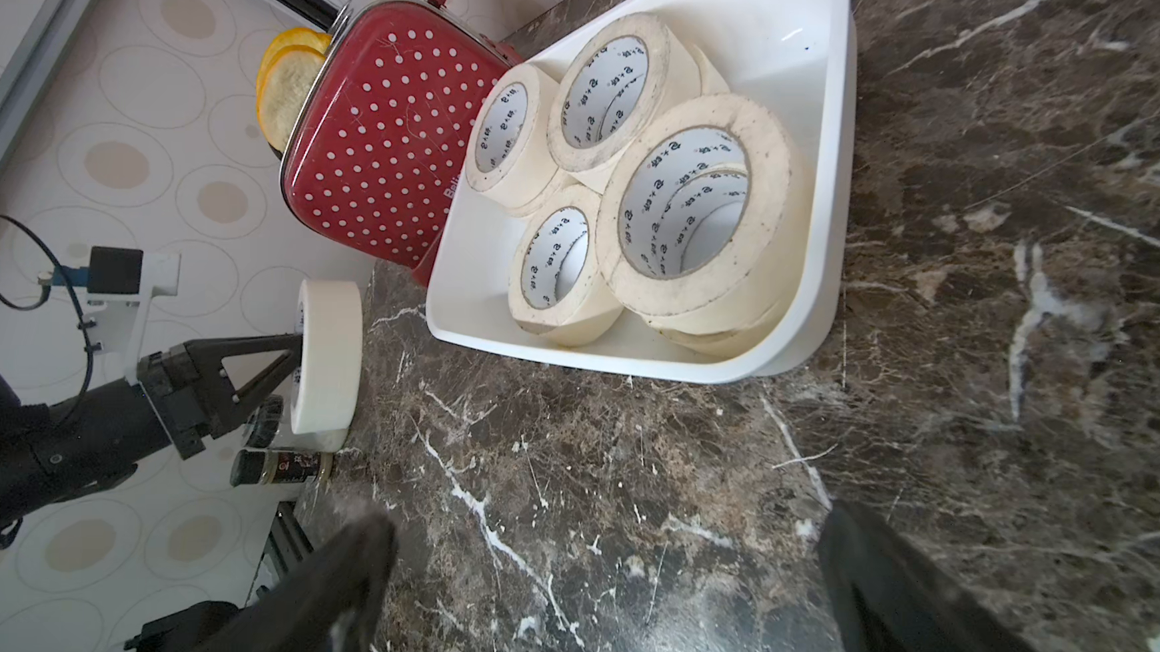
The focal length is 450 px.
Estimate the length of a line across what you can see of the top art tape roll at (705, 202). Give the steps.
Actual span ≈ 11.7 cm
Opposite edges: (687, 334), (721, 94)
Span in the image = √((721 - 687)² + (334 - 94)²) = 242 px
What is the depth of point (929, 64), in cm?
24.4
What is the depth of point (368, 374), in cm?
63.4
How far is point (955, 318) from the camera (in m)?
0.20
